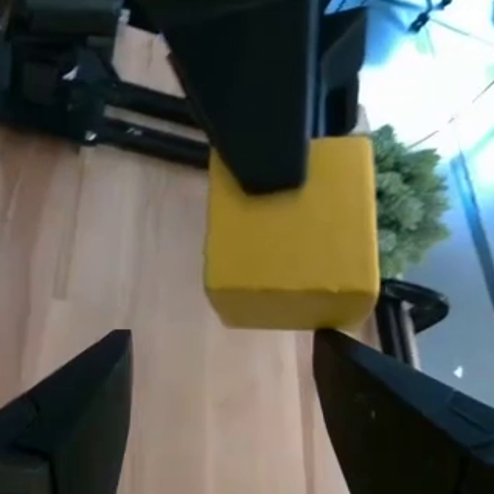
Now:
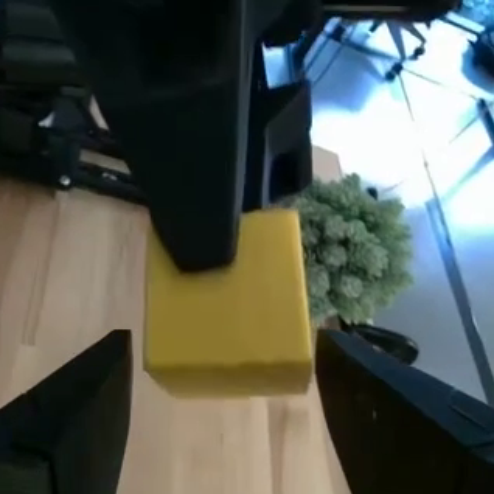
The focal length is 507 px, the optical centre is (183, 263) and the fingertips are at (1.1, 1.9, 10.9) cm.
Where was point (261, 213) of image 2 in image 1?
[329, 138]
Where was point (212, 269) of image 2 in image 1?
[280, 191]
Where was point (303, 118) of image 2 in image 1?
[358, 50]
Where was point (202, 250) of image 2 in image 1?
[271, 172]
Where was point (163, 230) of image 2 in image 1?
[229, 154]
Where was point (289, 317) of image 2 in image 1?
[357, 246]
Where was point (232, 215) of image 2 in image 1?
[303, 135]
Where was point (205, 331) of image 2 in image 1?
[270, 259]
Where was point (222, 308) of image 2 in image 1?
[289, 232]
